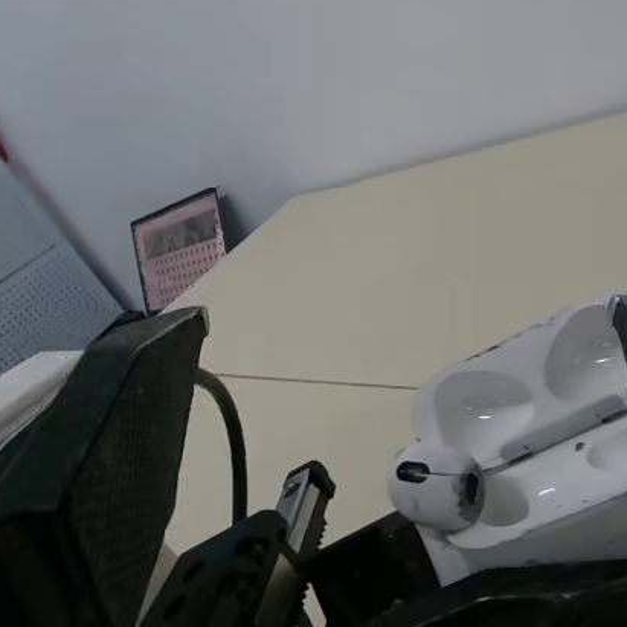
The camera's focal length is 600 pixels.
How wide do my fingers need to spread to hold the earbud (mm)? 18
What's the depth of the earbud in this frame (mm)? 110
